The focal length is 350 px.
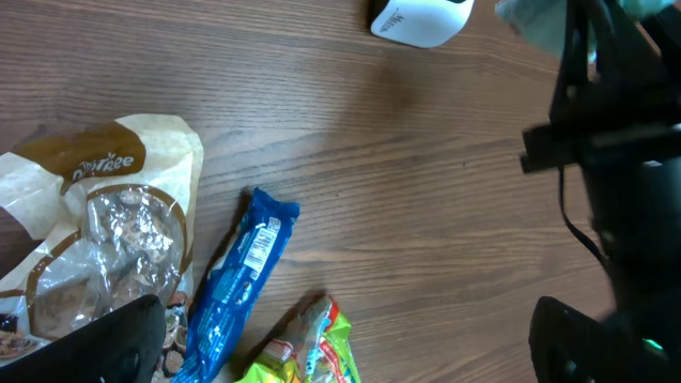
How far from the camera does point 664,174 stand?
6.39 inches

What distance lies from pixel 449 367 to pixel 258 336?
0.830ft

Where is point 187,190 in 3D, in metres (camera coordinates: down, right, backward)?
(0.000, -0.117, -0.266)

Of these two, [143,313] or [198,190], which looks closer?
[143,313]

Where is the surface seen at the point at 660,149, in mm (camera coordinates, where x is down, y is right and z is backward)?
(-20, 152, -162)

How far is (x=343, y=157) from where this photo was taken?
1.194 feet

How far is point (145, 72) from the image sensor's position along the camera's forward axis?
0.953 ft

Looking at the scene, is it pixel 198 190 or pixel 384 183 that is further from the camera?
pixel 384 183

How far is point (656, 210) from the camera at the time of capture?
0.17m

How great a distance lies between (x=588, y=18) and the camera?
0.19m

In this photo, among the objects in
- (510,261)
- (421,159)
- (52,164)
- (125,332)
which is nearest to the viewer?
(125,332)

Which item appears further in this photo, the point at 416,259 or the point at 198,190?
the point at 416,259

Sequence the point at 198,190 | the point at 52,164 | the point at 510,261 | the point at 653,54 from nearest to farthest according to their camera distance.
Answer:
the point at 653,54 < the point at 52,164 < the point at 198,190 < the point at 510,261

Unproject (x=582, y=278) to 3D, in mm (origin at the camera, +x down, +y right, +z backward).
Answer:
(135, 375, -530)

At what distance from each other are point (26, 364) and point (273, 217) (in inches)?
9.29

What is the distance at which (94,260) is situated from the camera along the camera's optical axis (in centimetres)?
24.4

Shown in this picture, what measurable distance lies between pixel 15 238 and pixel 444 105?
16.57 inches

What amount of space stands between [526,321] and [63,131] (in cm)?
57.6

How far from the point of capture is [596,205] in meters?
0.19

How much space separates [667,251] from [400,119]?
26.5 cm

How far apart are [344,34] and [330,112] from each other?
0.270 feet

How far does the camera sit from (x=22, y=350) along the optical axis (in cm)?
23.7

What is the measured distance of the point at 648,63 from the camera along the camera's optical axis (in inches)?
6.43
